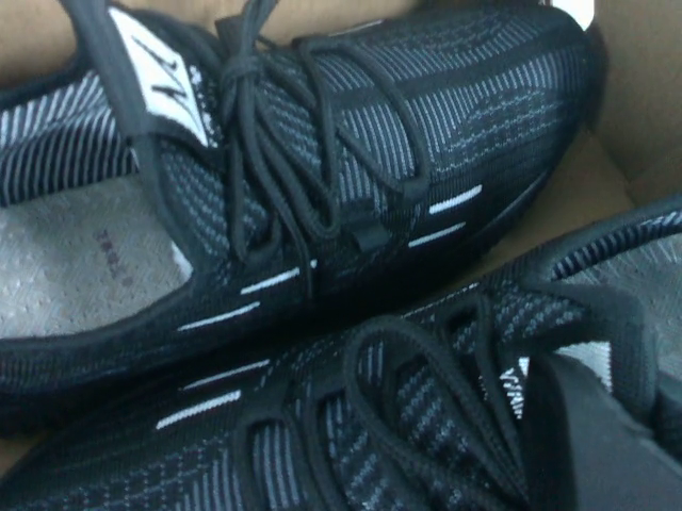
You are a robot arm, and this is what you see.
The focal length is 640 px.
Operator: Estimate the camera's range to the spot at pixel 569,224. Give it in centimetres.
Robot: 26.3 cm
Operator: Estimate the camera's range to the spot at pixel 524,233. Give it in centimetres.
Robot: 26.2 cm
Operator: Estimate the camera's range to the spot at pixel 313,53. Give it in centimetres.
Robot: 21.4 cm
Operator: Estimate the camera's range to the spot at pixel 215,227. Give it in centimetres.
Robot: 17.2 cm
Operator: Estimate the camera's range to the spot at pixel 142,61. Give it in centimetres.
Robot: 14.9 cm
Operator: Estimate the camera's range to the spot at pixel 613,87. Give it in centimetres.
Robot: 25.7 cm
